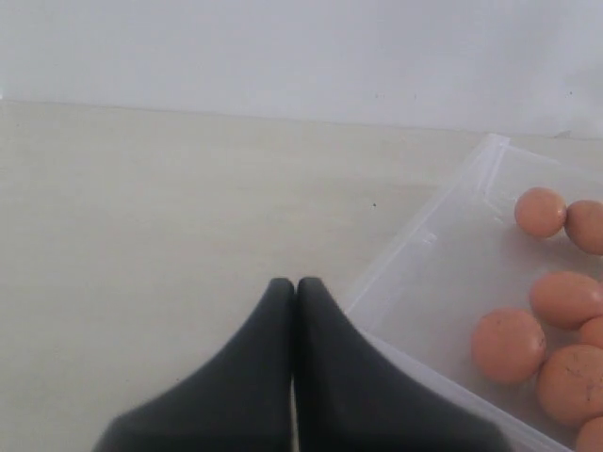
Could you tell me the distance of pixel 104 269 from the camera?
38.6cm

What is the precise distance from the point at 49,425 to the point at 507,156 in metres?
0.462

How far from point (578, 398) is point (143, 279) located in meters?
0.312

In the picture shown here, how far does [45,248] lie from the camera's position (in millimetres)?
407

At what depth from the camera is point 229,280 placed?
0.381 meters

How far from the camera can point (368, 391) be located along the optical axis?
0.066m

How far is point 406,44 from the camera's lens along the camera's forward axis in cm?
59.5

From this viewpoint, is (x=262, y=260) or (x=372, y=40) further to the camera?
(x=372, y=40)

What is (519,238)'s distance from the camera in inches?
17.58

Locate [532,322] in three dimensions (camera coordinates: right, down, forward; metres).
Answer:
(0.151, 0.076, 0.304)

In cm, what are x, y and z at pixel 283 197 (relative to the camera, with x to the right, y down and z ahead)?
(-1.7, -0.8, 49.0)

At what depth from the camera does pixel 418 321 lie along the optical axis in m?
0.353

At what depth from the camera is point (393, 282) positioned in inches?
14.33

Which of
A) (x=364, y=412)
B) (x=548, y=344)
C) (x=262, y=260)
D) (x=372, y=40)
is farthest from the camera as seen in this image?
(x=372, y=40)

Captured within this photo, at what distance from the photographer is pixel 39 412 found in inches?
11.03

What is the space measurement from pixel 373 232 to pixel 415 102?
0.885ft

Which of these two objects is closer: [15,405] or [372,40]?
[15,405]

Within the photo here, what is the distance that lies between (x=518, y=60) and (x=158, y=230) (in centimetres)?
49.2

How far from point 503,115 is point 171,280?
0.502m

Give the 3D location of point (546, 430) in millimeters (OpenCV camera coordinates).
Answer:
(149, 137, 283)

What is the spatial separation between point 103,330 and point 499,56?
0.553m

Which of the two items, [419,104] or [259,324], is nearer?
[259,324]

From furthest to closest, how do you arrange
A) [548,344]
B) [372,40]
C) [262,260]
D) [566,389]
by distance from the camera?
[372,40], [262,260], [548,344], [566,389]
